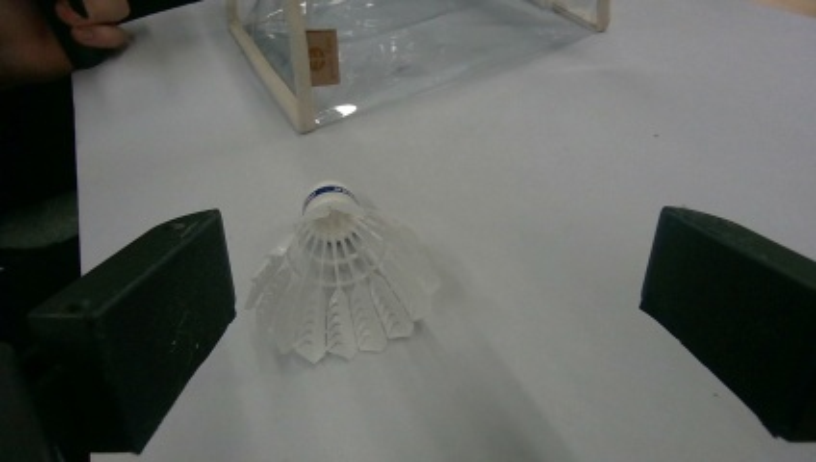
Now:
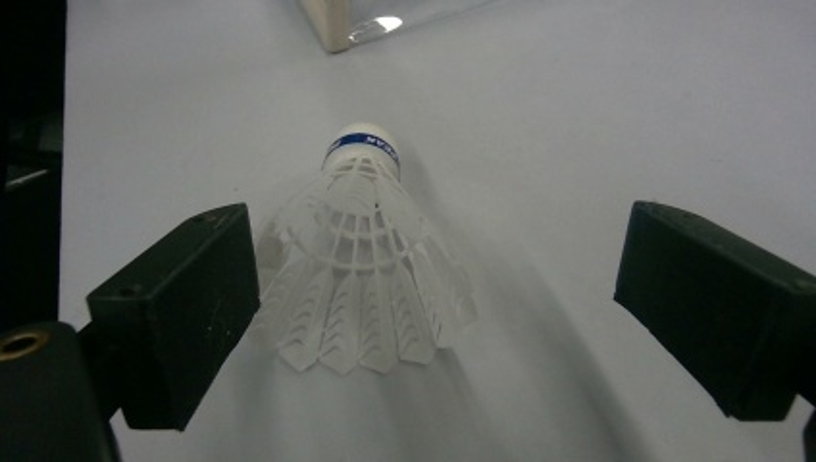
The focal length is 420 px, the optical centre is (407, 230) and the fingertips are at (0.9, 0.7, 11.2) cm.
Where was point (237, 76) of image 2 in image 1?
[225, 154]
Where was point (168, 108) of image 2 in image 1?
[167, 181]
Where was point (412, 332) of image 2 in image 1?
[394, 318]
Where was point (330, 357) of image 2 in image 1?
[336, 348]
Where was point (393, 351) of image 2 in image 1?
[382, 335]
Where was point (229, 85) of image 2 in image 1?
[219, 161]
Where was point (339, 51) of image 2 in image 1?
[308, 131]
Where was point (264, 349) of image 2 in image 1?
[280, 352]
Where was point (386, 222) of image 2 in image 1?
[357, 248]
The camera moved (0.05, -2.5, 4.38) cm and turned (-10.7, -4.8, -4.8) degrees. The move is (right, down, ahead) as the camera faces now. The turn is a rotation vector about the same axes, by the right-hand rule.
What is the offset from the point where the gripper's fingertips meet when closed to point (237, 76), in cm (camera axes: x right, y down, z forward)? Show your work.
Match in image 1: (225, 154)
Lens distortion: small
Without the rotation = (225, 154) rotated by (10.7, 4.8, 4.8) degrees = (267, 59)
Parallax in x = 267 - 237 = 30 px
Pixels from centre = 267 - 407 = -140 px
Depth = (focal length * move right - pixels from centre * move ahead) / parallax = (420 * 0.05 - (-140) * 4.38) / 30 = (21 - (-613.2)) / 30 = 634.2 / 30 = 21.1 cm
Right of the camera = (x - centre x) * depth / focal length = (237 - 407) * 21.1 / 420 = -8.5 cm
Down from the camera = (y - centre y) * depth / focal length = (76 - 230) * 21.1 / 420 = -7.7 cm
Offset = (right, down, depth) - fingertips = (-8.5, -7.7, 21.1) - (0.9, 0.7, 11.2) = (-9.4, -8.4, 9.9) cm
Would the fingertips close on that exact spot? no
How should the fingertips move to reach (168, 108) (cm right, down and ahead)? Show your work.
Match in image 1: (167, 181)
Lens distortion: small
Without the rotation = (167, 181) rotated by (10.7, 4.8, 4.8) degrees = (211, 84)
Parallax in x = 211 - 168 = 43 px
Pixels from centre = 211 - 407 = -196 px
Depth = (focal length * move right - pixels from centre * move ahead) / parallax = (420 * 0.05 - (-196) * 4.38) / 43 = (21 - (-858.48)) / 43 = 879.48 / 43 = 20.5 cm
Right of the camera = (x - centre x) * depth / focal length = (168 - 407) * 20.5 / 420 = -11.7 cm
Down from the camera = (y - centre y) * depth / focal length = (108 - 230) * 20.5 / 420 = -6.0 cm
Offset = (right, down, depth) - fingertips = (-11.7, -6.0, 20.5) - (0.9, 0.7, 11.2) = (-12.6, -6.7, 9.3) cm
Would the fingertips close on that exact spot? no
